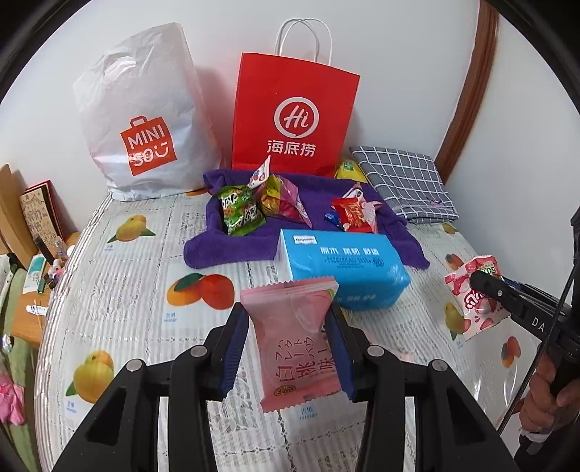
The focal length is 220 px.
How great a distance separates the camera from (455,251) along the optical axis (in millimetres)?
417

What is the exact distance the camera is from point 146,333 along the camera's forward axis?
19.5 centimetres

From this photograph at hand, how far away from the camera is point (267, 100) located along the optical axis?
12.84 inches

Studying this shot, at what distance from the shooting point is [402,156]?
1.774ft

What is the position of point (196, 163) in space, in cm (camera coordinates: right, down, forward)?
(-16.1, -15.9, 35.7)

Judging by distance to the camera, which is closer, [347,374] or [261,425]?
[347,374]

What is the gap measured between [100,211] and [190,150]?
0.220 metres

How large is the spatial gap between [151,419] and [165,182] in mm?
396

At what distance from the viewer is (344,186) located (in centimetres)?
46.6

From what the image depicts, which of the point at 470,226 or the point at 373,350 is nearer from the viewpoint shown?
the point at 373,350

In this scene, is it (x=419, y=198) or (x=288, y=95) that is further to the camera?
(x=419, y=198)

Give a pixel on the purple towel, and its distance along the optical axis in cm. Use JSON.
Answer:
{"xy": [254, 251], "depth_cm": 28.8}

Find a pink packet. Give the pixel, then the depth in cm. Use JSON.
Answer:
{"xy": [297, 349], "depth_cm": 10.6}

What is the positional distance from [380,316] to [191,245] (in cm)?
25.9

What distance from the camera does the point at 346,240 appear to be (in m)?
0.266

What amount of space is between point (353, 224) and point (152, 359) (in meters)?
0.336

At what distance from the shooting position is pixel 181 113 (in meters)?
0.274

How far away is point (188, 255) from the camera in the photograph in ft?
0.851

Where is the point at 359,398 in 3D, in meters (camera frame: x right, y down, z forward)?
(0.025, 0.049, 0.060)
